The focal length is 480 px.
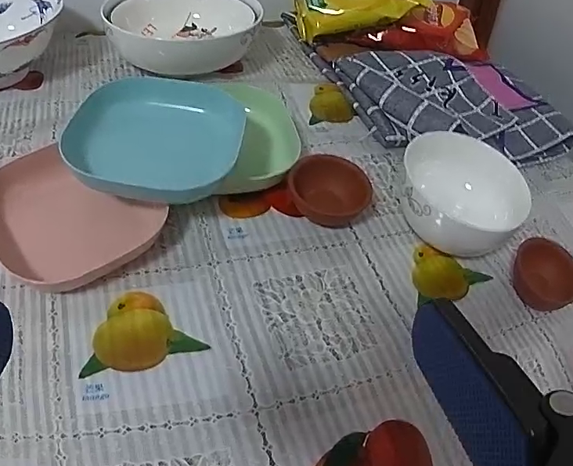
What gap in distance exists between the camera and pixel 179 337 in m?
0.318

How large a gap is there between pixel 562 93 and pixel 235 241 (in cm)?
60.9

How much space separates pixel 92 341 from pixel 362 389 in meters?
0.184

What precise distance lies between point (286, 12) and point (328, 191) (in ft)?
1.252

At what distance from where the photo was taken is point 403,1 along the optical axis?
1.857 feet

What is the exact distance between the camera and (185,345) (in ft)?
1.032

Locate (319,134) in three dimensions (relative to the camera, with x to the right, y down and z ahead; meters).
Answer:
(0.035, -0.101, 0.492)

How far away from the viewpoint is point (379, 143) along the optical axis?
1.637 feet

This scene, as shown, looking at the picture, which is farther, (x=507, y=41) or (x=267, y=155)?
(x=507, y=41)

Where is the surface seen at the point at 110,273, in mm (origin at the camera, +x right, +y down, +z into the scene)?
(-129, 32, 341)

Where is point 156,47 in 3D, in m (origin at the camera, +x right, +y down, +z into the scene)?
(-0.133, -0.192, 0.461)

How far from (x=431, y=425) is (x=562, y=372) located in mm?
134

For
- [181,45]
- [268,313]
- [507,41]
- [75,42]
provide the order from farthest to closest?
[507,41] → [75,42] → [181,45] → [268,313]

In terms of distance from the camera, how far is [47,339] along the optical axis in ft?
0.971

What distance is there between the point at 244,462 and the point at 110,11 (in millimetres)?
509

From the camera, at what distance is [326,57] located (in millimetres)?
594

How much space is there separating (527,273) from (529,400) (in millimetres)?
349

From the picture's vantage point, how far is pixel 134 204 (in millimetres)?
369

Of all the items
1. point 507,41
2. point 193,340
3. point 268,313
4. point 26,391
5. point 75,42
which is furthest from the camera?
point 507,41

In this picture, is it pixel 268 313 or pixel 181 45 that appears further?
pixel 181 45

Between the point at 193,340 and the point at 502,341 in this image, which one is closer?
the point at 193,340

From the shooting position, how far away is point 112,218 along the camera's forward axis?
14.32 inches

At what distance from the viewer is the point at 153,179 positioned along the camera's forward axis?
1.184 ft
